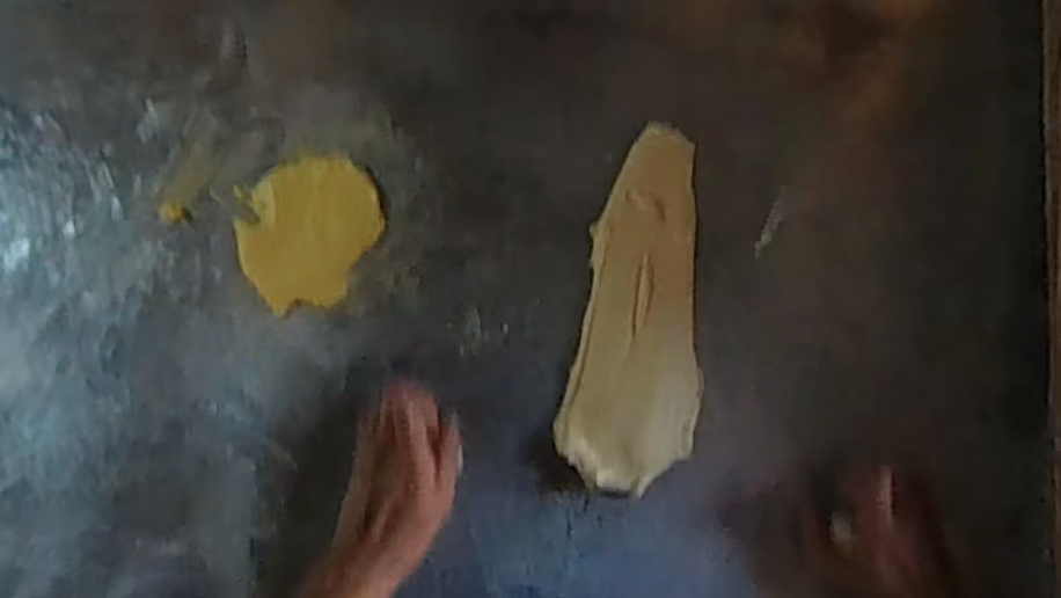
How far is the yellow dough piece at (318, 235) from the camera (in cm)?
64.0
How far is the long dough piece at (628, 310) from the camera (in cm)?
61.9
